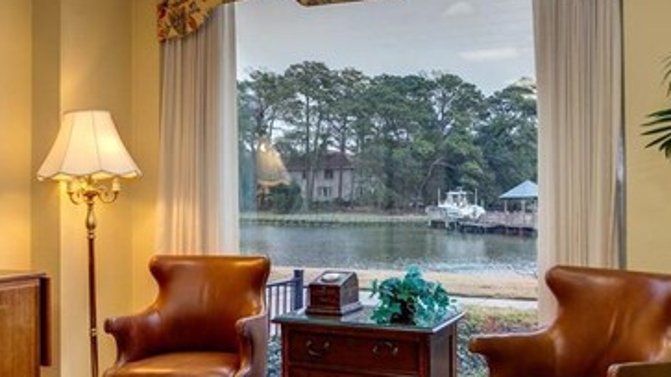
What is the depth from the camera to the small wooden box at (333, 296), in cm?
328.1
